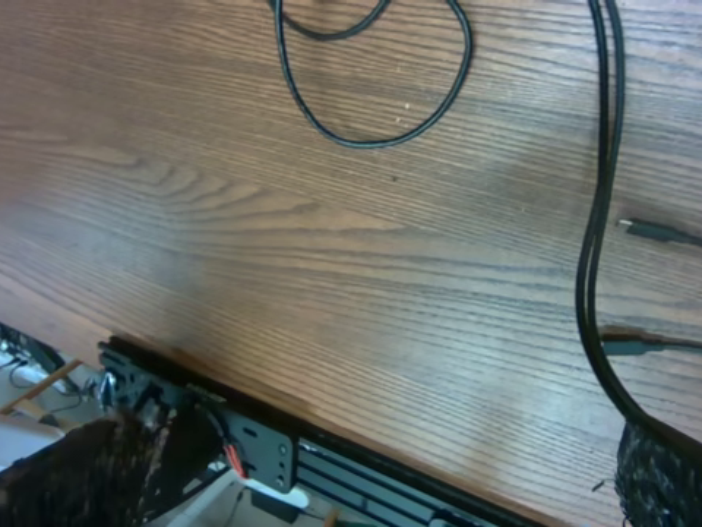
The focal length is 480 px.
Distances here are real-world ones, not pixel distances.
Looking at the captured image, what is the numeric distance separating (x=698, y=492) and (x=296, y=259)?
1.087 feet

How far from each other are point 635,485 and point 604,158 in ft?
0.683

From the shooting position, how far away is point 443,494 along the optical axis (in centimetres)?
37.4

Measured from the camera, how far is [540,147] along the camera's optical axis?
10.65 inches

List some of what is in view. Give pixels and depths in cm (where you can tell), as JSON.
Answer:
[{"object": "black metal rail", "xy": [293, 457], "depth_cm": 42.2}, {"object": "cable", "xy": [600, 221]}]

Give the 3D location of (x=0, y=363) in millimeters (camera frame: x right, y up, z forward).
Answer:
(-1842, -529, 2652)

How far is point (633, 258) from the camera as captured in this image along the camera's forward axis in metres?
0.264

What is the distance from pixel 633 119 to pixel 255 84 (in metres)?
0.253

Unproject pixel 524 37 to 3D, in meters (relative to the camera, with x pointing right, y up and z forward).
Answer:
(0.097, 0.127, 0.257)

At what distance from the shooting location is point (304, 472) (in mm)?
430

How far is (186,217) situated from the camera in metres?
0.426

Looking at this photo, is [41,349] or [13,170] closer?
[13,170]

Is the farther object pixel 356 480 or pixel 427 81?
pixel 356 480

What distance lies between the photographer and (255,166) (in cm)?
37.4

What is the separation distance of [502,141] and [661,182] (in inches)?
3.58

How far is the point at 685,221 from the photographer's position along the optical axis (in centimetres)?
24.6

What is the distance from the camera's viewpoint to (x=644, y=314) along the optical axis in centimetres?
27.0

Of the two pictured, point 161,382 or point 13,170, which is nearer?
point 161,382
